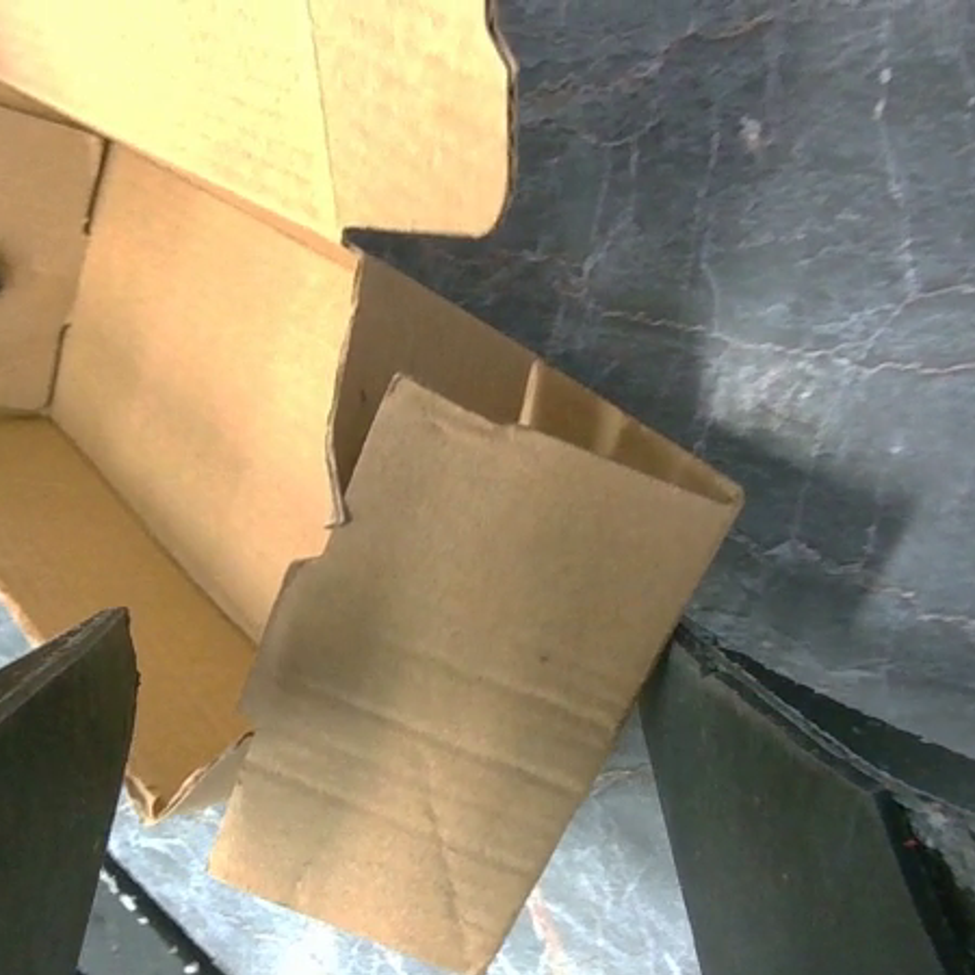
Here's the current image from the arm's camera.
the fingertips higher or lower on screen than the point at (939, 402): lower
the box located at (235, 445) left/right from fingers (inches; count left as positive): 1.4
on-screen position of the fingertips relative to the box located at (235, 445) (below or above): below
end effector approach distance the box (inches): 3.0
